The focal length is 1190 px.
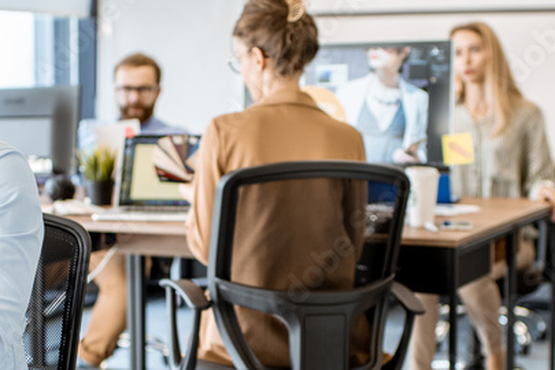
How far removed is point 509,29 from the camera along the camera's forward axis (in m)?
6.49

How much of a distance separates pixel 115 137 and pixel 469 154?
4.14ft

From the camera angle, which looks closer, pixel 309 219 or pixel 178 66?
pixel 309 219

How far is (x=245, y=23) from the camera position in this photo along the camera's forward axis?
9.09 feet

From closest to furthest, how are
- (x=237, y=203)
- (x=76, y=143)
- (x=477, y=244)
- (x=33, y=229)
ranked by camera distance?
(x=33, y=229), (x=237, y=203), (x=477, y=244), (x=76, y=143)

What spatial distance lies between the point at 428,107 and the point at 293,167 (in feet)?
4.32

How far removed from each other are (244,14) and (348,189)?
1.96ft

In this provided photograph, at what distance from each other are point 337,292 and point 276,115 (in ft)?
1.52

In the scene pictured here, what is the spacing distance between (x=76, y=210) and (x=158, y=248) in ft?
1.38

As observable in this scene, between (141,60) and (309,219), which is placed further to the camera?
(141,60)

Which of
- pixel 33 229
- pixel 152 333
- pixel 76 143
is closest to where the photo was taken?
pixel 33 229

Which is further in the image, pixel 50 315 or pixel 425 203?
pixel 425 203

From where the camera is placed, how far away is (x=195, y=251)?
8.80 ft

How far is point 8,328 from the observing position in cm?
167

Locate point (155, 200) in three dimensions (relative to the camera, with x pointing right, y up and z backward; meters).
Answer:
(-0.38, -0.05, -3.74)

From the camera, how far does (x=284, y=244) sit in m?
2.41

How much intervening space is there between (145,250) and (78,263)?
5.37 feet

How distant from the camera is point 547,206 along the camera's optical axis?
12.2ft

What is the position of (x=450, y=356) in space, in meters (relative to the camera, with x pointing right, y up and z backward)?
(0.43, -0.43, -2.95)

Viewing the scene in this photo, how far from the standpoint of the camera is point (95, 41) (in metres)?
6.67

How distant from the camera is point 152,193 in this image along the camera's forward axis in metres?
3.76

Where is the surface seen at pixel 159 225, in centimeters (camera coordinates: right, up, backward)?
(-34, -11, -338)

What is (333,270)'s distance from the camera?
2.46m
